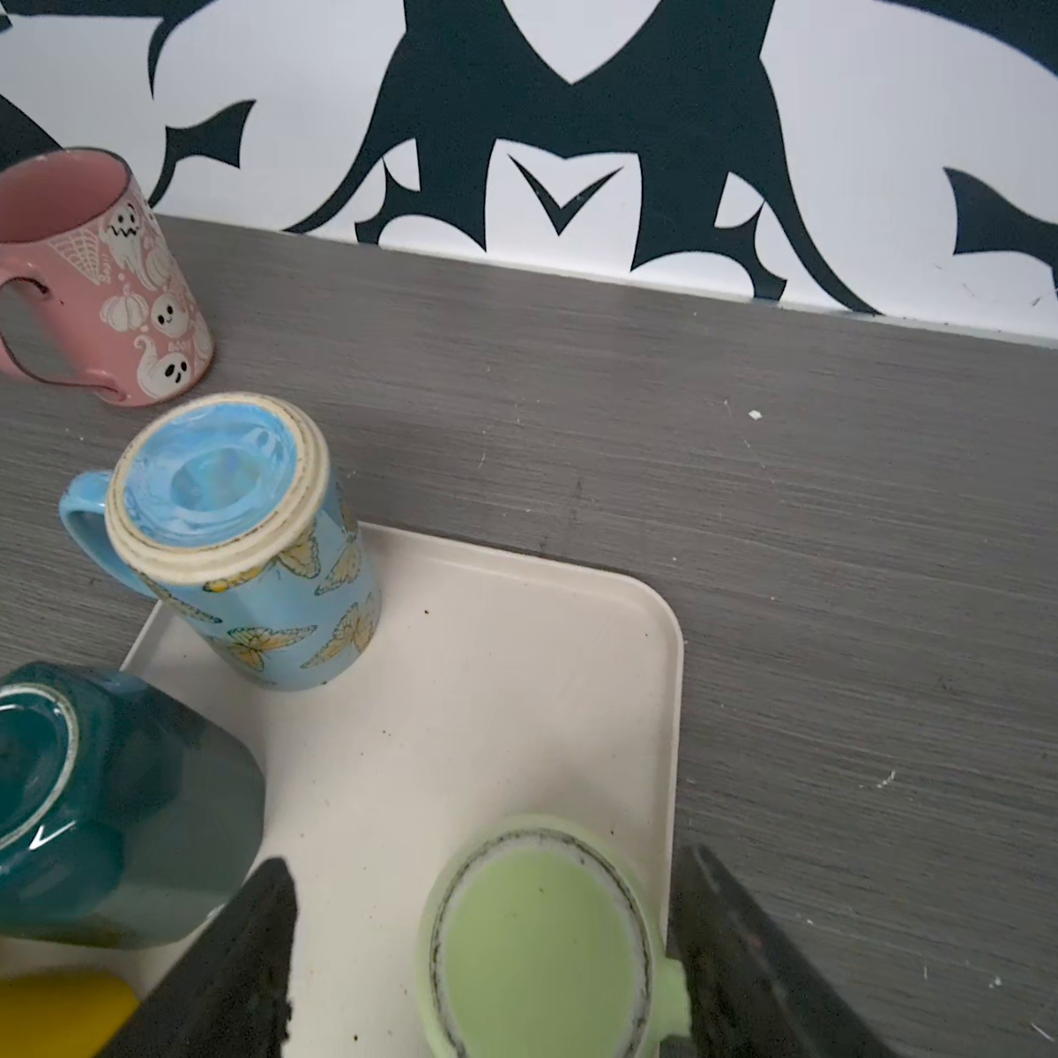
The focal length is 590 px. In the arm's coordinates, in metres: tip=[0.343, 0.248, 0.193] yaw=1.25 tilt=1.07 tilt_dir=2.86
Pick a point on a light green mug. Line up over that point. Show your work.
Light green mug: at (547, 972)
Spot straight below the gripper: (506, 913)
Offset right in the image ≈ 0.010 m
Offset up in the image ≈ -0.012 m
Image right, in the arm's axes = (cos(yaw), sin(yaw)) = (cos(1.25), sin(1.25)) = (0.315, 0.949)
Image up, in the arm's axes = (-sin(yaw), cos(yaw)) = (-0.949, 0.315)
Move = offset right * image right + offset up * image up = 0.010 * (0.315, 0.949) + (-0.012) * (-0.949, 0.315) = (0.015, 0.006) m
Goal = tip + move = (0.343, 0.248) + (0.015, 0.006) = (0.358, 0.254) m
Length of the move = sqrt(0.015^2 + 0.006^2) = 0.016 m
Lined up already (within 0.02 m)? 0.016 < 0.02, so yes
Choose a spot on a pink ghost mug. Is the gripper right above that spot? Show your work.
Pink ghost mug: at (89, 251)
Spot straight below the gripper: (506, 913)
Offset right in the image ≈ -0.214 m
Offset up in the image ≈ 0.286 m
Image right, in the arm's axes = (cos(yaw), sin(yaw)) = (cos(1.25), sin(1.25)) = (0.315, 0.949)
Image up, in the arm's axes = (-sin(yaw), cos(yaw)) = (-0.949, 0.315)
Move = offset right * image right + offset up * image up = -0.214 * (0.315, 0.949) + 0.286 * (-0.949, 0.315) = (-0.339, -0.113) m
Goal = tip + move = (0.343, 0.248) + (-0.339, -0.113) = (0.004, 0.135) m
Length of the move = sqrt((-0.339)^2 + (-0.113)^2) = 0.357 m
Lined up (within 0.02 m)? 0.357 >= 0.02, so no
